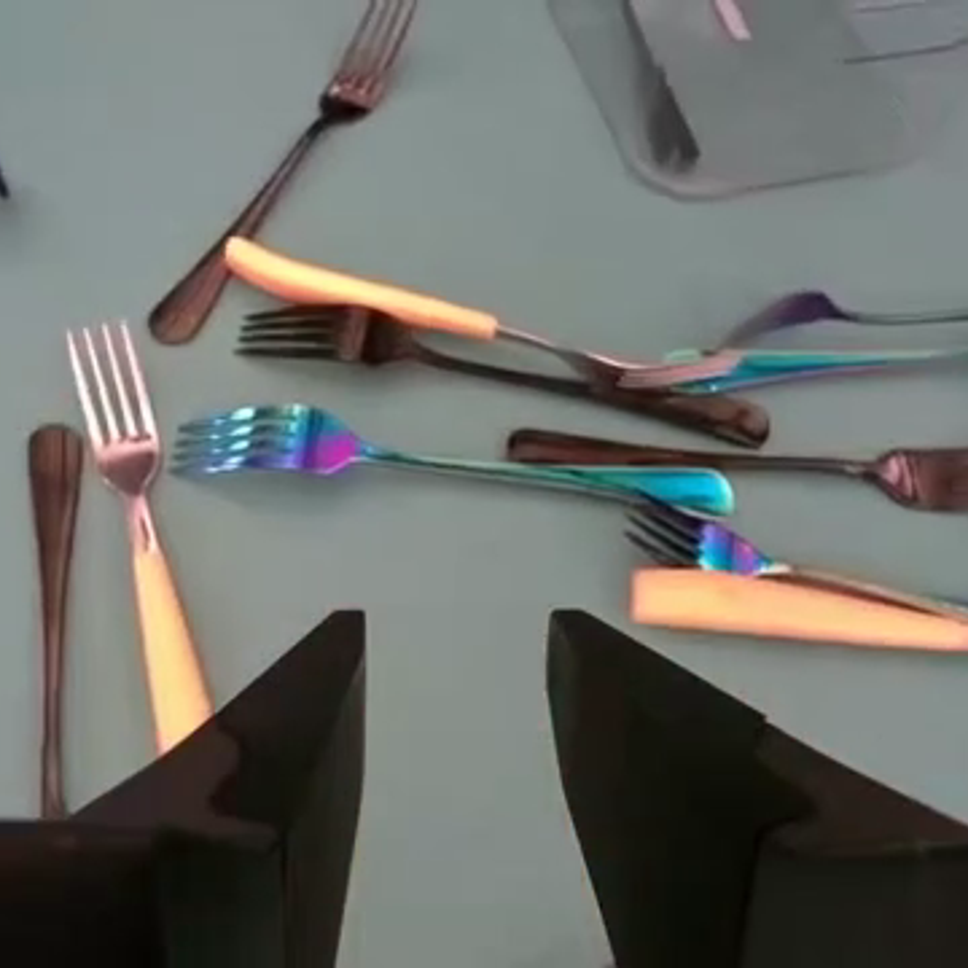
Q1. If y coordinates were measured upward from the bottom edge of the photo, which of the shiny blue-teal fork @ column 286, row 434 or the dark fork @ column 356, row 84 would have the larger y?
Options: the dark fork | the shiny blue-teal fork
A1. the dark fork

Q2. Is the gripper's right side, from the camera's view, the side facing the shiny blue-teal fork @ column 286, row 434?
Options: yes | no
A2. no

Q3. Cutting the print down the middle and keeping only the right piece, would you still have most of the shiny blue-teal fork @ column 286, row 434?
Options: no | yes
A3. no

